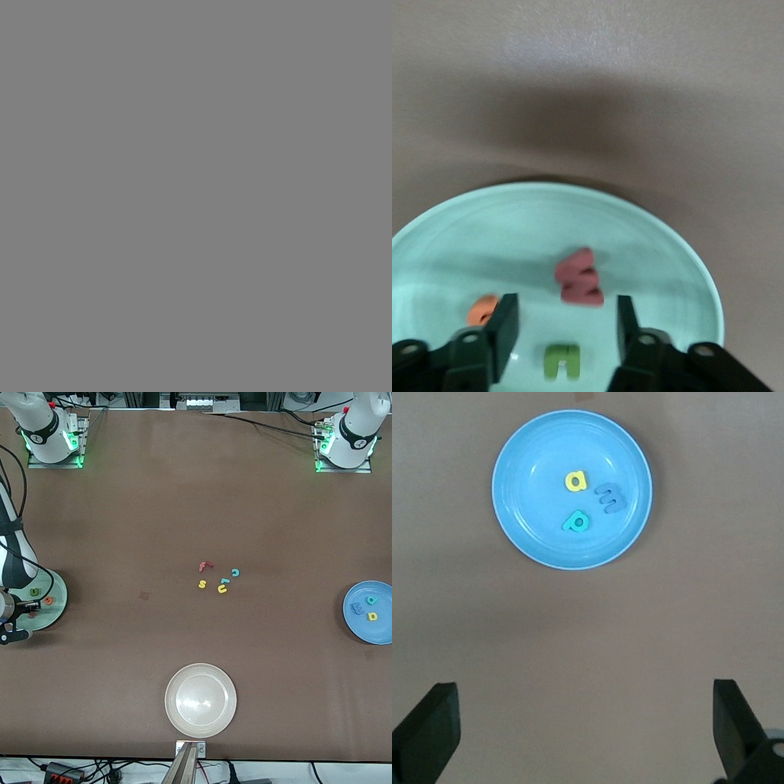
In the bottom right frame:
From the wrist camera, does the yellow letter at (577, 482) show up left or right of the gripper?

Should be left.

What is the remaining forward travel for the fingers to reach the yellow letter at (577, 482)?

About 15.5 inches.

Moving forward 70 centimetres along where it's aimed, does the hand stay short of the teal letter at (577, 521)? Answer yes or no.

no

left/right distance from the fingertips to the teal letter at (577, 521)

Probably 1.6 inches to the left.

